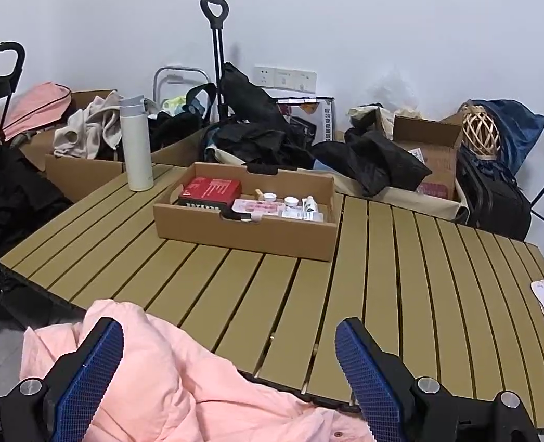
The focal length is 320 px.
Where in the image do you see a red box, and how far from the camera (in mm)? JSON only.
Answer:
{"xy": [210, 190], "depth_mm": 650}

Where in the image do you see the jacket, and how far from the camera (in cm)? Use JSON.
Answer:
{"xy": [194, 407], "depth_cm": 24.4}

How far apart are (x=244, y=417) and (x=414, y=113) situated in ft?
3.557

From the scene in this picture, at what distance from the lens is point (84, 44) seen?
128.0 cm

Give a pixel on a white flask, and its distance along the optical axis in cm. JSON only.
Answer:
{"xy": [135, 144], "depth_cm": 65.4}

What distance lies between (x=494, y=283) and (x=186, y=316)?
0.567 m

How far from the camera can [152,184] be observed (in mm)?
729

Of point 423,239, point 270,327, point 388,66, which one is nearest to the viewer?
point 270,327

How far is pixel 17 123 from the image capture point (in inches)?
43.00

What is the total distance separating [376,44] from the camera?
3.380 feet

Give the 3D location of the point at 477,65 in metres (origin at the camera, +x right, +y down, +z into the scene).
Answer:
(0.809, -0.595, 0.935)

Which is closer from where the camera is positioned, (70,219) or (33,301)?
(70,219)

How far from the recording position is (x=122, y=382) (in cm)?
21.7

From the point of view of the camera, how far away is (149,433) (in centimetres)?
20.0

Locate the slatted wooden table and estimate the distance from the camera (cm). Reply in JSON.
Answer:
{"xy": [417, 277], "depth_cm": 51.6}

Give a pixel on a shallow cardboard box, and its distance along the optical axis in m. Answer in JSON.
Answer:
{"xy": [246, 235], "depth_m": 0.525}

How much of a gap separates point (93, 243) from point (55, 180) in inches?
24.47

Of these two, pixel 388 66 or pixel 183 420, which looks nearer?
pixel 183 420

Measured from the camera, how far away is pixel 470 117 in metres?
0.942

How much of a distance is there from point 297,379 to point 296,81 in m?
1.126

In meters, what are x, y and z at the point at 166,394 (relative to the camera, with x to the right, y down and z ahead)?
(-0.084, 0.144, 0.225)

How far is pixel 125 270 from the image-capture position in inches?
18.61
